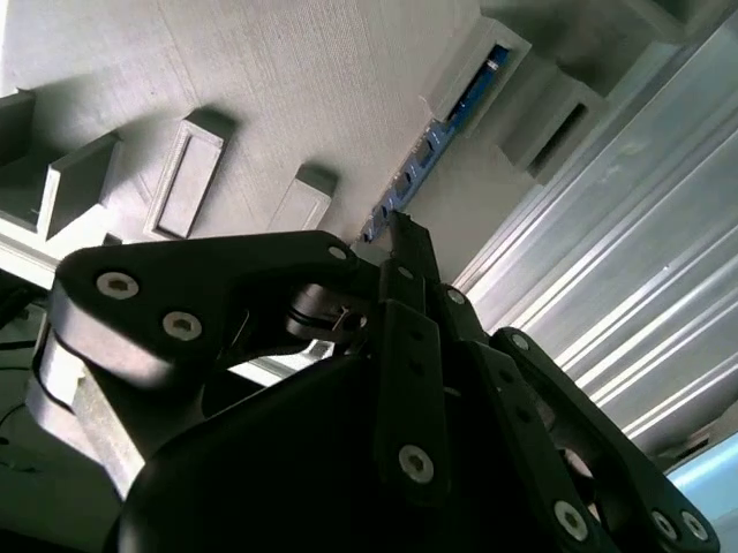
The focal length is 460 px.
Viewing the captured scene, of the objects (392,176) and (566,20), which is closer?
(566,20)

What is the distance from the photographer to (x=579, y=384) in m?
0.27

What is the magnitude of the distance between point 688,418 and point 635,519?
0.25 meters

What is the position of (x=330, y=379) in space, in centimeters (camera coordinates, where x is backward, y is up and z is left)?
(-8.4, -2.0, 0.7)

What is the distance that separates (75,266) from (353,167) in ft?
0.43

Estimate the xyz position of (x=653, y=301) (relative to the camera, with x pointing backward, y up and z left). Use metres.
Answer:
(-0.233, -0.015, -0.147)

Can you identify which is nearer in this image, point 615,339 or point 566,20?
point 566,20

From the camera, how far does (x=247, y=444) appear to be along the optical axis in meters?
0.07

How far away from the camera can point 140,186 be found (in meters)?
0.20

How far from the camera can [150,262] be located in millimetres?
85

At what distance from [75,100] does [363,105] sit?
114 millimetres

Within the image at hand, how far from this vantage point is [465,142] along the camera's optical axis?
0.609 ft

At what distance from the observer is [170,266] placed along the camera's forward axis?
8.6 cm

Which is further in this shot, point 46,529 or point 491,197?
point 46,529

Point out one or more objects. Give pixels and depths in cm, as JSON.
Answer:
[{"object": "grey holder tray", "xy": [288, 81], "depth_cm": 17.3}]

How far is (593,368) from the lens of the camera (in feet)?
0.85

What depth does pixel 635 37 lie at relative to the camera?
16.5cm

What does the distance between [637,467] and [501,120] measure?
0.13 metres
